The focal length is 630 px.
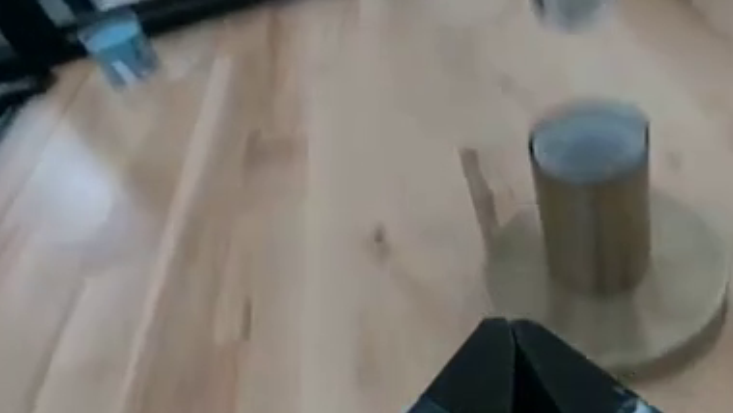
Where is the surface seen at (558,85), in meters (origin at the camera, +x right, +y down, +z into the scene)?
(0.114, -0.072, 0.366)

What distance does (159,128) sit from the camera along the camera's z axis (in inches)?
18.98

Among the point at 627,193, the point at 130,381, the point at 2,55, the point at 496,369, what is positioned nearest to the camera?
the point at 496,369

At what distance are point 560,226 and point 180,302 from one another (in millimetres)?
197

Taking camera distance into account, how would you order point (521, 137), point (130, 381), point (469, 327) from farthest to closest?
1. point (521, 137)
2. point (130, 381)
3. point (469, 327)

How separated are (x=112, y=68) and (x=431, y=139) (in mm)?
325

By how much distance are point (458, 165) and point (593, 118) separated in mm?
130

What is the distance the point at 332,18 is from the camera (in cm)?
54.3

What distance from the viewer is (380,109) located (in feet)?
1.34

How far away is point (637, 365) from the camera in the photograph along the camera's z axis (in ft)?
0.69

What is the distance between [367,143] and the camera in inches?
15.01

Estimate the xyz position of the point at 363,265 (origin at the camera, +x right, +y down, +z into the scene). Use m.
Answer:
(-0.001, 0.028, 0.302)

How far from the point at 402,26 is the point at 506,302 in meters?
0.30

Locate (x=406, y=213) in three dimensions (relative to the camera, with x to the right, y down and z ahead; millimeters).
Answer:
(21, 4, 322)

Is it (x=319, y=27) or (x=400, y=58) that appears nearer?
(x=400, y=58)

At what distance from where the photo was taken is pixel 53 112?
0.56 meters

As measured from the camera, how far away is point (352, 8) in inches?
21.52

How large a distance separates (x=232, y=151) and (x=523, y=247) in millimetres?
227

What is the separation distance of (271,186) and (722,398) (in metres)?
0.26

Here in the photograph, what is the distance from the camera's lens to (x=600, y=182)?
0.20m

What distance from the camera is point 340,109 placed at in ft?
1.39

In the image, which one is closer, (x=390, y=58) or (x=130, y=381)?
(x=130, y=381)
